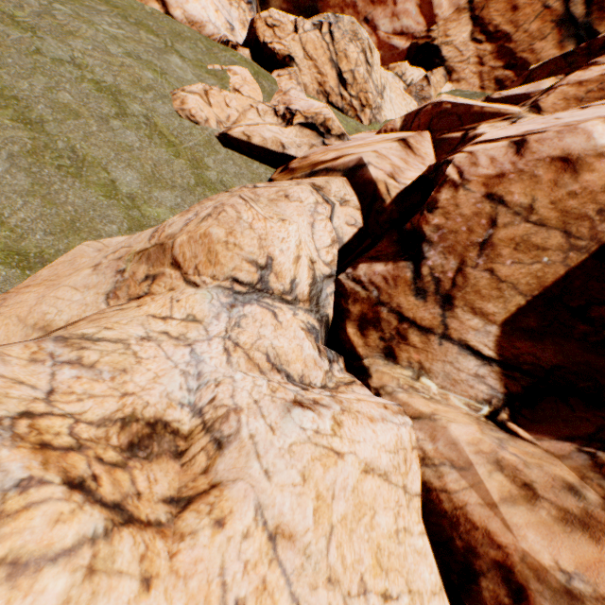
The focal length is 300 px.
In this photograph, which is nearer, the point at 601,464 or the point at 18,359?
the point at 18,359

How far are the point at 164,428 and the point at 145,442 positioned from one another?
299 mm

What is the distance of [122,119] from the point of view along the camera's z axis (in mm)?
10492

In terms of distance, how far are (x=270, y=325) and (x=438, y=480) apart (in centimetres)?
374

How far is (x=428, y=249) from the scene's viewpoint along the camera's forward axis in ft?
20.5

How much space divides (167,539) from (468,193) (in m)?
7.30

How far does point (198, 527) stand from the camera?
2.87 m

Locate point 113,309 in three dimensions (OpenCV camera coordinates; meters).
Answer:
(-3.50, 0.13, 5.62)

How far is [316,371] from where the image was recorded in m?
5.90

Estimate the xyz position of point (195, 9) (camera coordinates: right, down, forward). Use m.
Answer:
(-6.84, -18.65, 19.28)

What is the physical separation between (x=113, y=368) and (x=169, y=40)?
60.6 feet

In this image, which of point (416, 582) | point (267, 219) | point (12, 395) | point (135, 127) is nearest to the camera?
point (12, 395)

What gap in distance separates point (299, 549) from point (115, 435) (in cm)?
230

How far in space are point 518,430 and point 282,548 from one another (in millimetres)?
4211

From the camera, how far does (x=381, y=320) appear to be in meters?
6.49

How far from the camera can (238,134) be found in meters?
11.8

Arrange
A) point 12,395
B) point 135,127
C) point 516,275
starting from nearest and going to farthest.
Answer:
point 12,395 → point 516,275 → point 135,127

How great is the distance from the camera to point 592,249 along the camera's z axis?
569cm

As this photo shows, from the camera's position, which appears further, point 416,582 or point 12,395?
point 416,582

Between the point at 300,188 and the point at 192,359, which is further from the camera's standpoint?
the point at 300,188

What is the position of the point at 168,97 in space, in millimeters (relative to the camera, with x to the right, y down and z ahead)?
(-5327, -8150, 12047)

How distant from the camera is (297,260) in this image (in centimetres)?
661

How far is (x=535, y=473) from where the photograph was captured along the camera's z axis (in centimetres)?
414
